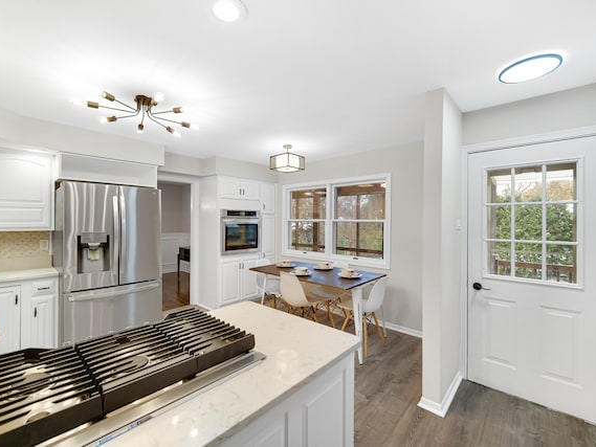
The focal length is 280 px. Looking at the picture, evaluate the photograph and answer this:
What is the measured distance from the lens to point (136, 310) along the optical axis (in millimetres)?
3029

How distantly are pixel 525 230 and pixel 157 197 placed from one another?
3558 millimetres

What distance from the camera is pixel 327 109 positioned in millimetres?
2505

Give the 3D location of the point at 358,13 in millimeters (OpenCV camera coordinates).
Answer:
(289, -1005, 1343)

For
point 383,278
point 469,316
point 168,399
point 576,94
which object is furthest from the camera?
point 383,278

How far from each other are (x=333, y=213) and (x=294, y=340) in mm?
3302

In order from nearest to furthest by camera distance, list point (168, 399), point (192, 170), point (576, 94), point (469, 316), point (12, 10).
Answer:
point (168, 399)
point (12, 10)
point (576, 94)
point (469, 316)
point (192, 170)

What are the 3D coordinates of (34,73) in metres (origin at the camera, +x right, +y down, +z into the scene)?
(-1.78, -1.01, 1.84)

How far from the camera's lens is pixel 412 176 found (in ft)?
11.6

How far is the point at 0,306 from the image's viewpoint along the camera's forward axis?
2387 mm

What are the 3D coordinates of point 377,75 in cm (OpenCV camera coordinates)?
(54, -101, 192)

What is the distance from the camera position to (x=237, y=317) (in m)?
1.53

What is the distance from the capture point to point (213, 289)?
4.33 meters

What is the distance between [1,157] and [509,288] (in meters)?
4.61

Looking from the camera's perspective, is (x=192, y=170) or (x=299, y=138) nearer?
(x=299, y=138)

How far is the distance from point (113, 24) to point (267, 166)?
3575 millimetres

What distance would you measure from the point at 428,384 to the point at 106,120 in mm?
3178

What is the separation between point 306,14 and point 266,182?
12.1 ft

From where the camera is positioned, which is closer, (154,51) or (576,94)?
(154,51)

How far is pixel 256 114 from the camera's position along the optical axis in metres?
2.62

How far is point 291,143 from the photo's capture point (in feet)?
11.8

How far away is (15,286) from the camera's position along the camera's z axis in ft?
8.12

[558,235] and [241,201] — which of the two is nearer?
[558,235]
